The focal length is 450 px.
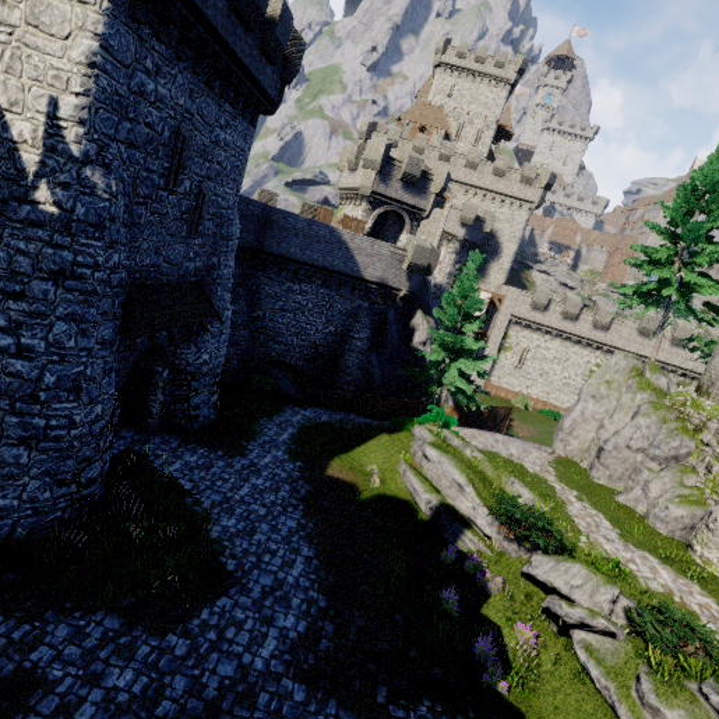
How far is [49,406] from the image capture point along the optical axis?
10768 millimetres

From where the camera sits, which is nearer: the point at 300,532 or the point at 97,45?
the point at 97,45

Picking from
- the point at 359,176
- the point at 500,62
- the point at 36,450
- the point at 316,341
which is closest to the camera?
the point at 36,450

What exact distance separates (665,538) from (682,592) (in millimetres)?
3962

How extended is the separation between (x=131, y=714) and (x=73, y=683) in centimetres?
132

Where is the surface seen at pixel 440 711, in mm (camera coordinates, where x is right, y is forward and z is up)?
(1781, 10702, -7890)

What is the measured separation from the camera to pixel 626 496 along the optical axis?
20248 millimetres

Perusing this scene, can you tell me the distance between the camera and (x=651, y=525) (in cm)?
1879

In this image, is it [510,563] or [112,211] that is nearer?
[112,211]

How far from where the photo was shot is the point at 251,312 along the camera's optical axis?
2697cm

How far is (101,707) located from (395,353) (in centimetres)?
2425

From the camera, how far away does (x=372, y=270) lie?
28593mm

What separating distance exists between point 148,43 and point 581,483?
75.6ft

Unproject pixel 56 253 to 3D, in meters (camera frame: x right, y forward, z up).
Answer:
(-7.23, 10.09, 2.54)

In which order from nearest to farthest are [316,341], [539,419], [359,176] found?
[316,341], [359,176], [539,419]

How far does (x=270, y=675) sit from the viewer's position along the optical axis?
10.2 m

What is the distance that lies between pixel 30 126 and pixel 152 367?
977 cm

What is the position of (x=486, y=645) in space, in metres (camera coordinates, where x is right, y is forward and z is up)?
(3.39, 12.81, -7.69)

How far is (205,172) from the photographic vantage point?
15.5 meters

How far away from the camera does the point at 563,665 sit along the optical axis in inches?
496

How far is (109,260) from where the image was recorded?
11.0 meters

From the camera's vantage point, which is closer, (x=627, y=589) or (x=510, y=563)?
(x=627, y=589)

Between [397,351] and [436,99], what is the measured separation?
44.7 meters
